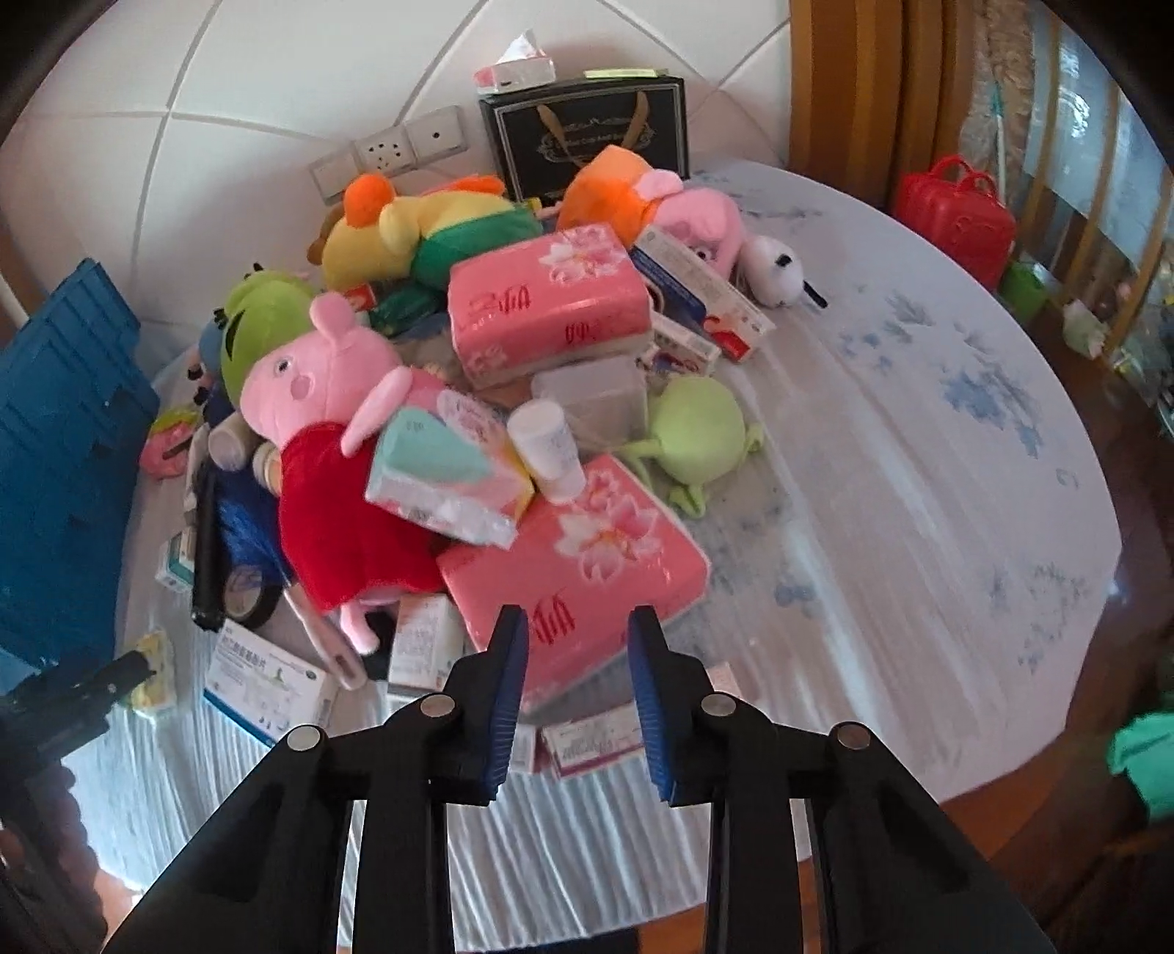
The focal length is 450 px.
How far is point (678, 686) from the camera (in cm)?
8.6
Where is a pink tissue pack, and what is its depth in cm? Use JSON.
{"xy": [609, 551], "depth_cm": 21.6}
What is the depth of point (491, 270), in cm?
25.4
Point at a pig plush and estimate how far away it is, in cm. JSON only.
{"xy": [320, 395], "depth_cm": 22.8}
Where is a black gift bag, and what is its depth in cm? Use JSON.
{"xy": [548, 130], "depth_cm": 46.2}
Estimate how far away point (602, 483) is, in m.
0.238
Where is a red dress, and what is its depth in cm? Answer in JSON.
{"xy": [344, 544], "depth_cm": 21.0}
